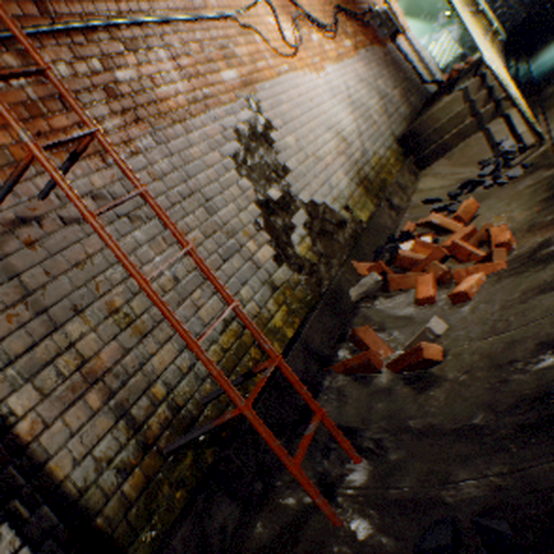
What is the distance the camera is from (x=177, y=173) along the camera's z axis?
3938 millimetres

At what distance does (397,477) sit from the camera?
8.51 feet

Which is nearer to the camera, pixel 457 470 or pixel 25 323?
pixel 25 323

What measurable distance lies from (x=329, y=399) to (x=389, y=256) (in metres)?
2.23

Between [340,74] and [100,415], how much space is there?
7.28 metres

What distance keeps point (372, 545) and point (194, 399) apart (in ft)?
3.54

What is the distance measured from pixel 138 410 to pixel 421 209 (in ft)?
16.1

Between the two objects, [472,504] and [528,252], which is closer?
[472,504]

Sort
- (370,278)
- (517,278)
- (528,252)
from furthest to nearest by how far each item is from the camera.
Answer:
1. (370,278)
2. (528,252)
3. (517,278)

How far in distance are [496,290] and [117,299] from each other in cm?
246

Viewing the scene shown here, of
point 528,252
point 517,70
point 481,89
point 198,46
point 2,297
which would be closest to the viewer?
point 2,297

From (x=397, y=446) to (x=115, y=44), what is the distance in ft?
10.1

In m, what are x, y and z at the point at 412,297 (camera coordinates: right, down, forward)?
(0.91, 0.18, 4.57)

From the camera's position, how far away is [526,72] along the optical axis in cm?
1450

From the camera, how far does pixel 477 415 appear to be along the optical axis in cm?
283

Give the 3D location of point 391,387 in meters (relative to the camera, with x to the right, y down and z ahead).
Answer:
(0.59, 0.62, 3.37)

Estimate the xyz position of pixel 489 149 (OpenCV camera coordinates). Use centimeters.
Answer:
(235, -139, 801)

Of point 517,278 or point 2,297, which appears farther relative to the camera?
point 517,278

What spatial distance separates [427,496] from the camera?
2426 mm

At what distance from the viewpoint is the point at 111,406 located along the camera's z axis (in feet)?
7.94

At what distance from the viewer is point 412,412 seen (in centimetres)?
308

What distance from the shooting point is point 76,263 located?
107 inches

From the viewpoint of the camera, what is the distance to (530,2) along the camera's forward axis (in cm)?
2188
